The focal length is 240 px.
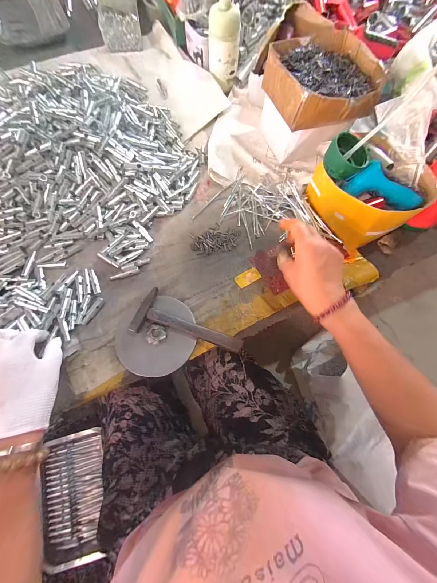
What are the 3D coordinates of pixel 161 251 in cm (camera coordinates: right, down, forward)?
(-10.8, -7.5, 44.5)

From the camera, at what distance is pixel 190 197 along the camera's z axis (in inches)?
19.17

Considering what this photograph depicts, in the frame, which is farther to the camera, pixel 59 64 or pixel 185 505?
pixel 59 64

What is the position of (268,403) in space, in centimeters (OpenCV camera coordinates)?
(9.8, 21.8, 46.0)

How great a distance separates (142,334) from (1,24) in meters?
0.989

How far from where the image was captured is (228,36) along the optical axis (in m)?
0.510

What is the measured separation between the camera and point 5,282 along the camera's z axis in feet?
1.363

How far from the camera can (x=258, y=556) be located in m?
0.217

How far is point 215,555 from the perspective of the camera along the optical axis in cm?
23.0

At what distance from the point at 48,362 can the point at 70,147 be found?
39.9 cm

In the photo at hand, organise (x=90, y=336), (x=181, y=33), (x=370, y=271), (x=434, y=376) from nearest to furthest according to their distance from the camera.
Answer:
(x=90, y=336)
(x=370, y=271)
(x=181, y=33)
(x=434, y=376)

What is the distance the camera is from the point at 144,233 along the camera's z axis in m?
0.452

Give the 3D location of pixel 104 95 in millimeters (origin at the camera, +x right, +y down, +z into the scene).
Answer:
(-236, -405, 487)

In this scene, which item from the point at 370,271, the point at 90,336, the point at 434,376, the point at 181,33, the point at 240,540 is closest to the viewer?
the point at 240,540

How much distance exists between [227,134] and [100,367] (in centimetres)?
55.6

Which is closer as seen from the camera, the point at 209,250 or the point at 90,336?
the point at 90,336

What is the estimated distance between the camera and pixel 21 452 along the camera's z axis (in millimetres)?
272

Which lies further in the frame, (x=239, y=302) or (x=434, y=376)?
(x=434, y=376)

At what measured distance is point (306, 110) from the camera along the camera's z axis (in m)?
0.391

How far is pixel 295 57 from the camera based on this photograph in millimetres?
430

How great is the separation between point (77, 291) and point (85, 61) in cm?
66.8

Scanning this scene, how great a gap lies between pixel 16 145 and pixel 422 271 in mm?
1487

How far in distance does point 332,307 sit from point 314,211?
0.802 ft
